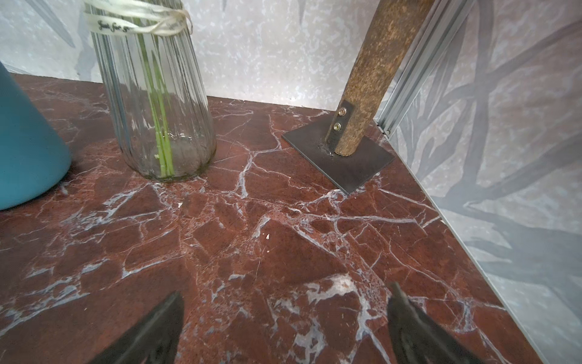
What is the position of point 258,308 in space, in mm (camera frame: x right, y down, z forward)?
(-22, 101, 177)

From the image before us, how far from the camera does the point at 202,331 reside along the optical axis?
160 millimetres

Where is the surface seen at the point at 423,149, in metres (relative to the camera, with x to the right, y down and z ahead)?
(0.280, -0.065, 0.409)

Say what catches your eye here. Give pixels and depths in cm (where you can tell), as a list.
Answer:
- trunk [371,79]: 25.2 cm
- clear glass vase [157,94]

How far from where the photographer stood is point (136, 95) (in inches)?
7.05

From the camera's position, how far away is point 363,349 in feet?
0.56

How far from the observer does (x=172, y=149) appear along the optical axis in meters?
0.22

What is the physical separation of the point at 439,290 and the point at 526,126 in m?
0.23

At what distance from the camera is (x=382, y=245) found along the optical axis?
24.2cm

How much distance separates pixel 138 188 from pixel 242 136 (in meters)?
0.15

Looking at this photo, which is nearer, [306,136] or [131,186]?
[131,186]

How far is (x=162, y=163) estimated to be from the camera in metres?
0.23

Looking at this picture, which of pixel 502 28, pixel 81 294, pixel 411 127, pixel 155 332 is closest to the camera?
pixel 155 332

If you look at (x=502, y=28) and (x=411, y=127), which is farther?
(x=411, y=127)

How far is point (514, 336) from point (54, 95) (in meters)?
0.65

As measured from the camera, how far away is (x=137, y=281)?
0.569 feet

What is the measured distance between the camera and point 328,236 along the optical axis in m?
0.24

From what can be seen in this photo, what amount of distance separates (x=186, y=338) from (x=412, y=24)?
34.0cm
